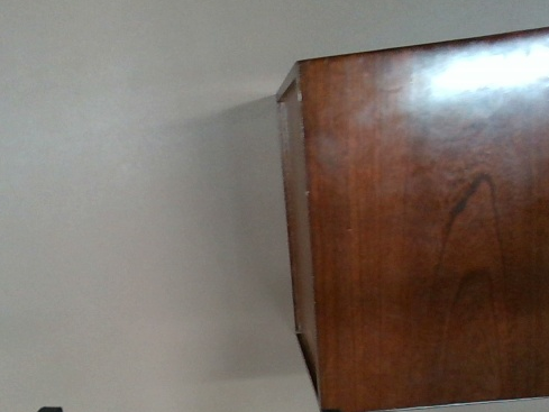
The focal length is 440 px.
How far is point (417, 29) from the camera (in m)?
0.55
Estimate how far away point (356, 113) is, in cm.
37.7
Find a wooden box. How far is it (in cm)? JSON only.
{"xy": [429, 218], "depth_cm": 39.6}
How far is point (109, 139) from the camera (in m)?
0.60
